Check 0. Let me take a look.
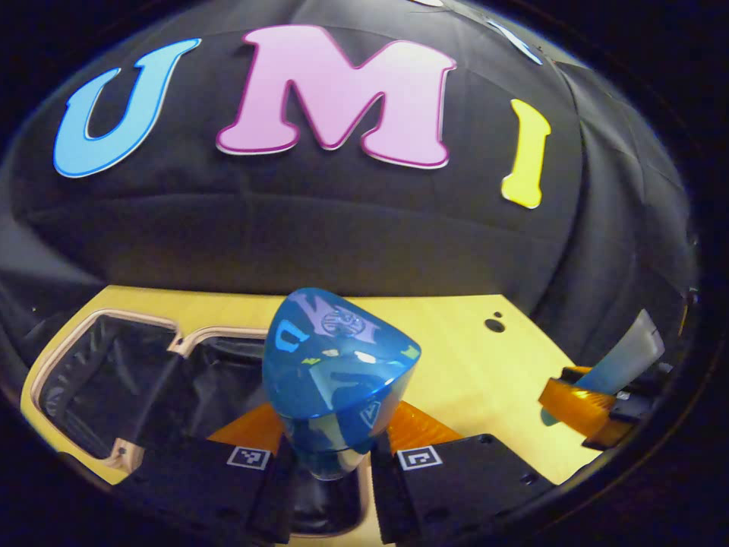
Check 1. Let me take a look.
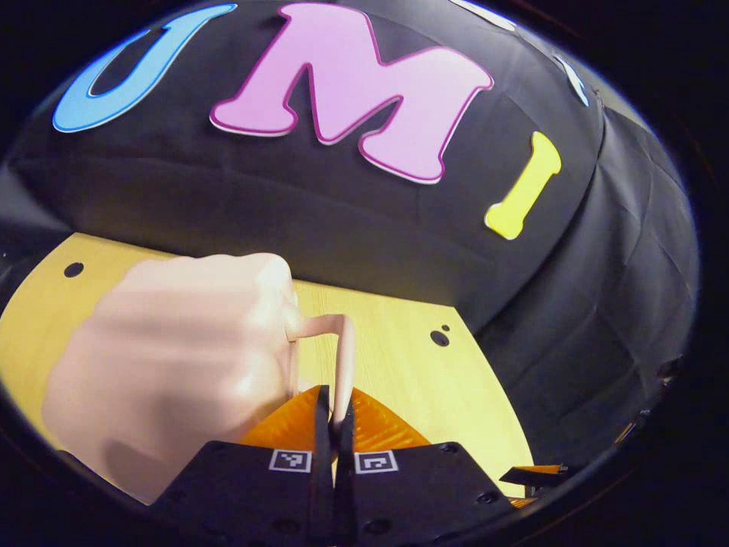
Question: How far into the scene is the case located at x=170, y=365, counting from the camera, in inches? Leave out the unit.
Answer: 4.0

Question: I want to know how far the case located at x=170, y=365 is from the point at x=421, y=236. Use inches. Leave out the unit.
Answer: 18.1

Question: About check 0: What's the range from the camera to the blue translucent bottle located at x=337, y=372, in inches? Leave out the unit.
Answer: 2.4

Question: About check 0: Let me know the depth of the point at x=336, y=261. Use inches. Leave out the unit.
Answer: 16.9

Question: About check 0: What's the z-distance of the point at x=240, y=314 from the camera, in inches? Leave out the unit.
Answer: 15.6

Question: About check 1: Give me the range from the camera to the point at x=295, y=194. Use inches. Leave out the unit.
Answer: 13.5

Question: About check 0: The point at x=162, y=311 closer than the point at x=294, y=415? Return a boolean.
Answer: False

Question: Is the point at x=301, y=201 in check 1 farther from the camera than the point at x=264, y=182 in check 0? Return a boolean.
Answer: True

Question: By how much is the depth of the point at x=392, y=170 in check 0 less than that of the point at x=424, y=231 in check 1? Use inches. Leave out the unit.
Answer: 4.8

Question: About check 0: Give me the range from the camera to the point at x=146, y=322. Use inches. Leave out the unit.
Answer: 9.9

